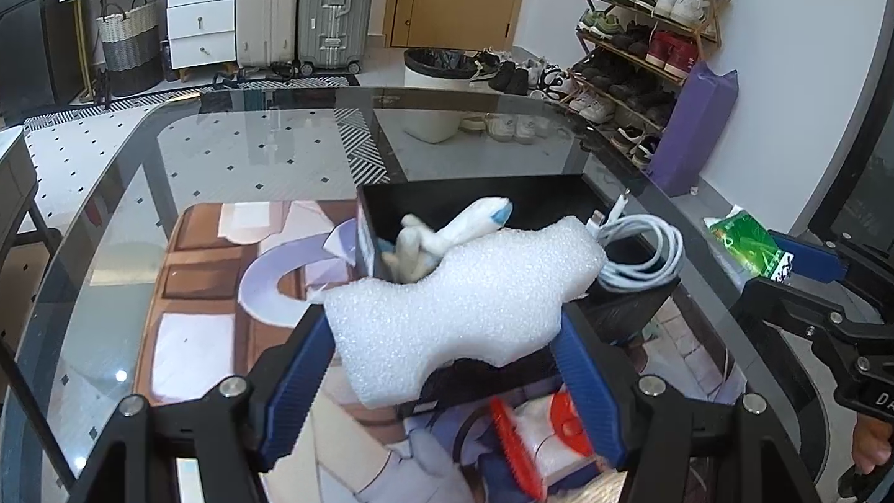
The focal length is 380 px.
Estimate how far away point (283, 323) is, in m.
0.221
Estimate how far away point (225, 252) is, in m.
0.255
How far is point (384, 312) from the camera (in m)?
0.103
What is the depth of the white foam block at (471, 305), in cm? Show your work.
Physical span ≈ 3.8 cm
Edge pixels: (452, 249), (492, 365)
Apparent span = √((492 - 452)² + (365 - 249)²) = 123 px
Distance = focal length × physical span / apparent span = 380 × 3.8 / 123 = 11.7 cm
